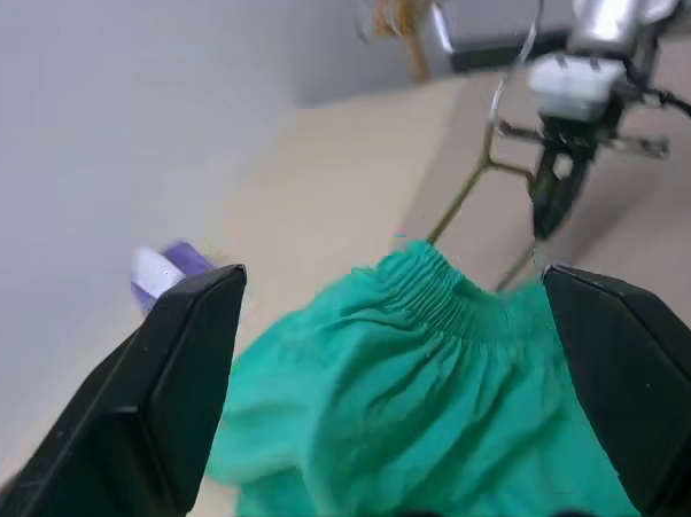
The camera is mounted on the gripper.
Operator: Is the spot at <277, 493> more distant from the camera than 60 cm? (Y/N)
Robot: N
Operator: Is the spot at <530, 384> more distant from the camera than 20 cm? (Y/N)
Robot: Y
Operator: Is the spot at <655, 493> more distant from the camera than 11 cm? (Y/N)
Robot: N
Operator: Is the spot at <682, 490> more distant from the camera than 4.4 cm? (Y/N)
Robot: Y
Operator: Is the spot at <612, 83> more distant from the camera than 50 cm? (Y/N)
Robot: N
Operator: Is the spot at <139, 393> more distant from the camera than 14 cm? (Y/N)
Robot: N
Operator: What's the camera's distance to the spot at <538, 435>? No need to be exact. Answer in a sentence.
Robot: It's roughly 29 cm from the lens.
